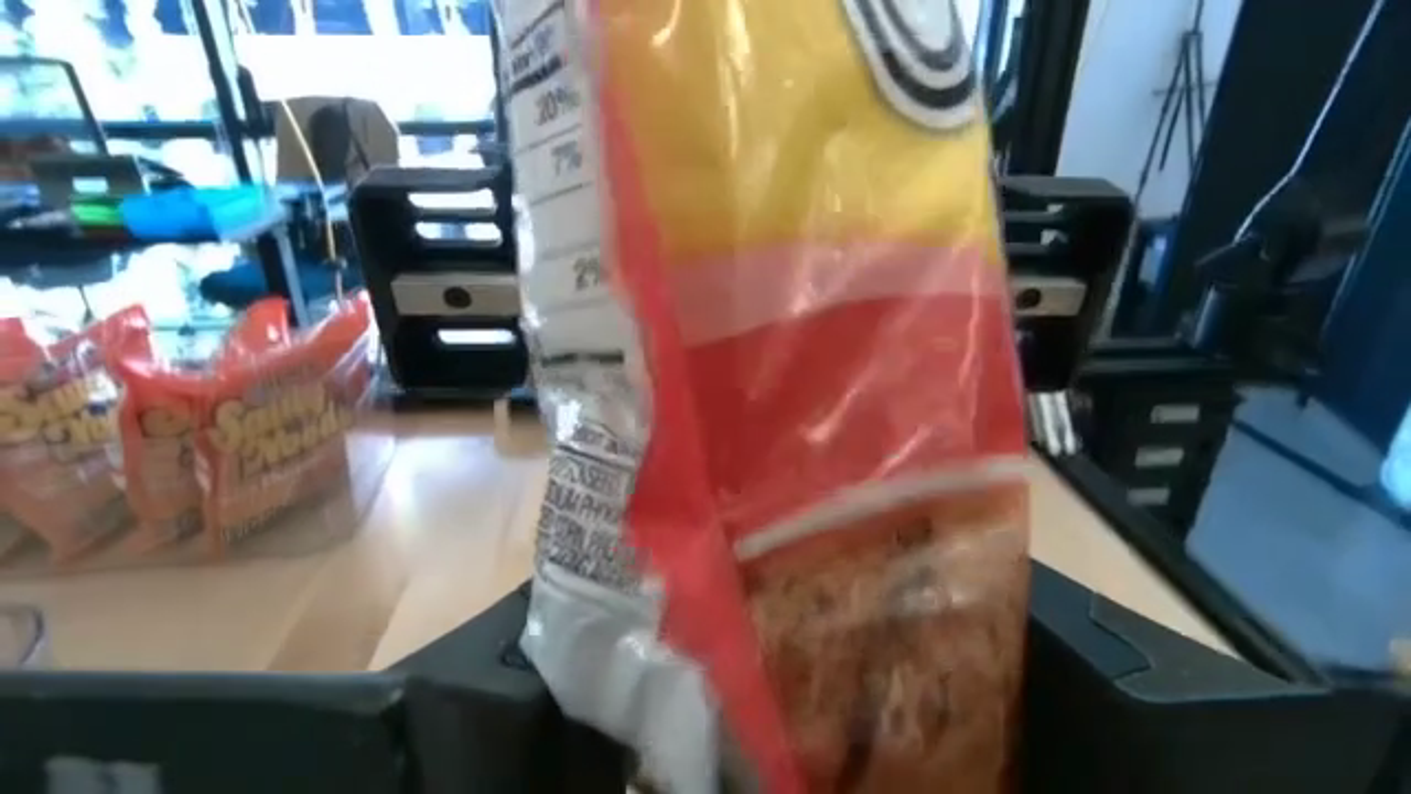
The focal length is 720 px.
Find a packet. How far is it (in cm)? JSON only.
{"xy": [766, 290], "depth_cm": 5.8}
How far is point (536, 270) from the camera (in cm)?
6.1
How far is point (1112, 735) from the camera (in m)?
0.056
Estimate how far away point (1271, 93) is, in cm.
202.9
